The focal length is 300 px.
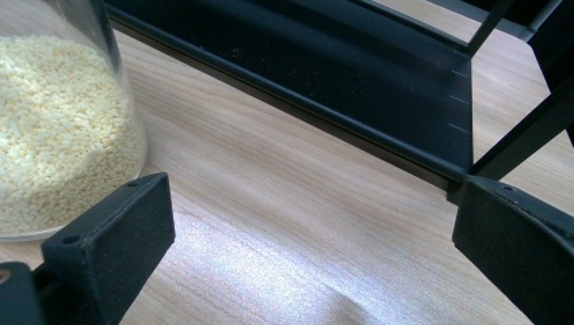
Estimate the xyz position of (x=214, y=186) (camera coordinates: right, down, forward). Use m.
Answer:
(-0.045, 0.015, 0.186)

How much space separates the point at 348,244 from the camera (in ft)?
0.586

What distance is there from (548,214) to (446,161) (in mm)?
156

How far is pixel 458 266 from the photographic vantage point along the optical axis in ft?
0.609

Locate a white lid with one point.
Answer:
(53,127)

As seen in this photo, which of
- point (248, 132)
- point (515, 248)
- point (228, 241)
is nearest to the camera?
point (515, 248)

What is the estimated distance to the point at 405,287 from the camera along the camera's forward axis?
0.168 metres

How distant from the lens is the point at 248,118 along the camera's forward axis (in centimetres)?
23.6

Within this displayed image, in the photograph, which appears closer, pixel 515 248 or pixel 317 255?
pixel 515 248

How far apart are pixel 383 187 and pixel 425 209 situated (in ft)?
0.108

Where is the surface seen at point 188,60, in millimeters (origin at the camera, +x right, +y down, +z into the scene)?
(-87, -91, 261)

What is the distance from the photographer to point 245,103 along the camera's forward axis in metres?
0.246

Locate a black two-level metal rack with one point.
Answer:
(305, 61)

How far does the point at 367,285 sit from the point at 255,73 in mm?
174

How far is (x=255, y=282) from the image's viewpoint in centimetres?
15.2

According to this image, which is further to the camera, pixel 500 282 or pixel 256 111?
pixel 256 111

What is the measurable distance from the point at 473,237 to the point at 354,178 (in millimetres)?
130

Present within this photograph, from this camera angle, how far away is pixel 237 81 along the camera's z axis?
0.251 metres

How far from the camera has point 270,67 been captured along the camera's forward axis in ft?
0.812
